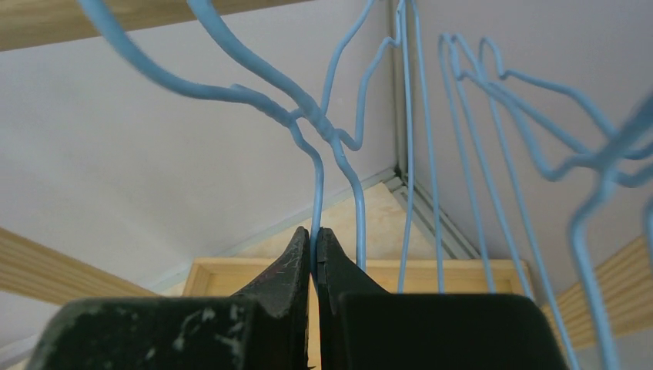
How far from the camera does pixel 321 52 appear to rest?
19.57 inches

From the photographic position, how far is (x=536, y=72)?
336 mm

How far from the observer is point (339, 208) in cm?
69.8

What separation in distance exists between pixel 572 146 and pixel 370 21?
1.058 ft

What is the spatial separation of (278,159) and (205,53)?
0.223 metres

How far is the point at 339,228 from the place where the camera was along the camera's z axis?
66.8cm

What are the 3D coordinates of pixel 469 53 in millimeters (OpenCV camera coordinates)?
(168, -157, 389)

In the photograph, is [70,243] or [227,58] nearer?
[227,58]

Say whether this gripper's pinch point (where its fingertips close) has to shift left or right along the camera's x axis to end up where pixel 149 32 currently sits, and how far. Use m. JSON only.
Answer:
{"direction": "left", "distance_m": 0.206}

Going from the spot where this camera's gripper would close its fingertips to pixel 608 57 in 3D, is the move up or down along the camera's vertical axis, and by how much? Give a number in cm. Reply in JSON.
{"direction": "up", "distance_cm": 12.5}

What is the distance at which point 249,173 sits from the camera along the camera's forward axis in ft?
1.950

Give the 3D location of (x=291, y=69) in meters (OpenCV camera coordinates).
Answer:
(-0.053, -0.175, 0.495)

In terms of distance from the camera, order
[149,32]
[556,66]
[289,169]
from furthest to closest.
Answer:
[289,169]
[149,32]
[556,66]

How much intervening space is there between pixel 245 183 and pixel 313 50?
26.0 centimetres

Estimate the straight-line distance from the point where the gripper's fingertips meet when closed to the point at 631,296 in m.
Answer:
0.229

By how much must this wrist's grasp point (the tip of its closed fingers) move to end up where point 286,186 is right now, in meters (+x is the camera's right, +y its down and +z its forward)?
(-0.074, -0.023, 0.505)

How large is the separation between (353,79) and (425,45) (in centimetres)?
12.4

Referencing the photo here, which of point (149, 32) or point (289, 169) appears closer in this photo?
point (149, 32)

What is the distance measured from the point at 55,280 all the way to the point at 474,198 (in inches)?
22.62

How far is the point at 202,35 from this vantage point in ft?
1.362

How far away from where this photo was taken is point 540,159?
0.378m

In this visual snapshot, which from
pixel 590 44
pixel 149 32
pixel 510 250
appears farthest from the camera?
pixel 510 250

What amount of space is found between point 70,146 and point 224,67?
23.2cm

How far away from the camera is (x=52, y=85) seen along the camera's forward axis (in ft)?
1.264

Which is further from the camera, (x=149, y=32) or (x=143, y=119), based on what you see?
(x=143, y=119)

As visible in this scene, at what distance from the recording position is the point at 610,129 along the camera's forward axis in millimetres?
291

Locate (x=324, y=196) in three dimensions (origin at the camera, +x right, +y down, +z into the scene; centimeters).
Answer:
(-0.5, 1.9, 70.7)
